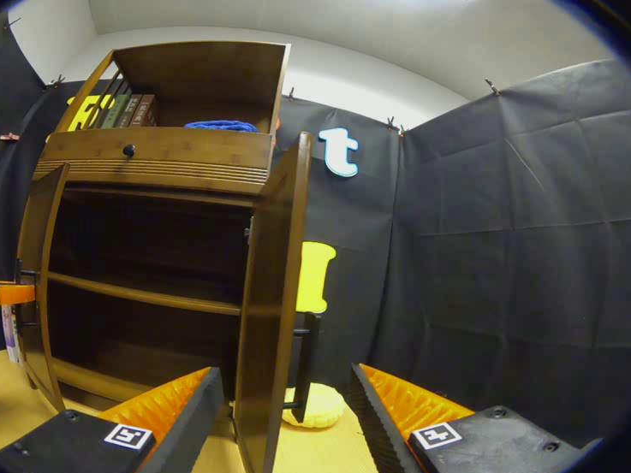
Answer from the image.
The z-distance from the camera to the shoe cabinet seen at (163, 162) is 18.4 inches.
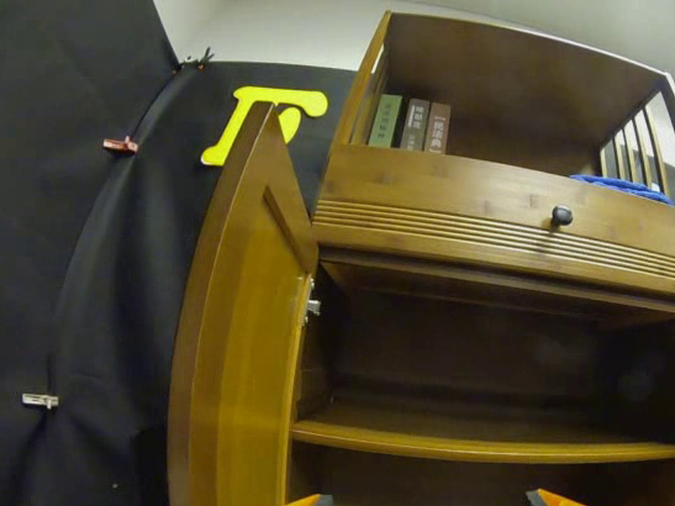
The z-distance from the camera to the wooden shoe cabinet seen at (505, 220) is 16.6 inches.
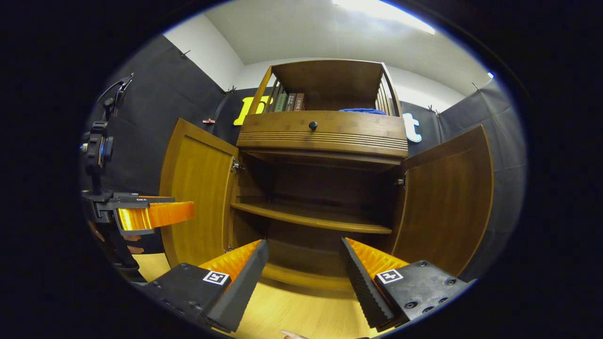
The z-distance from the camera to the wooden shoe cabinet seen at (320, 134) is 17.3 inches.
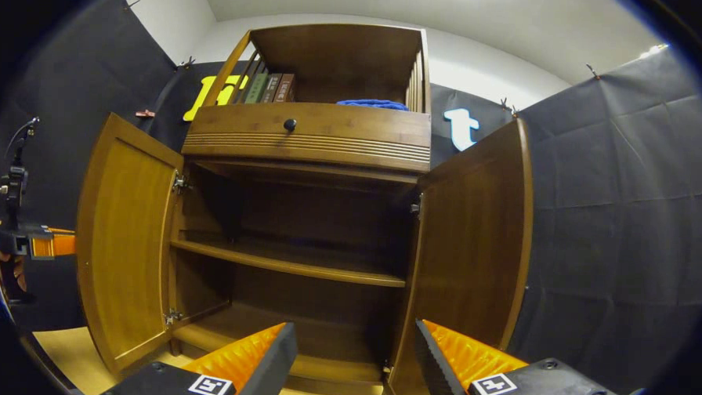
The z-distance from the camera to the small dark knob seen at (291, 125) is 19.6 inches.
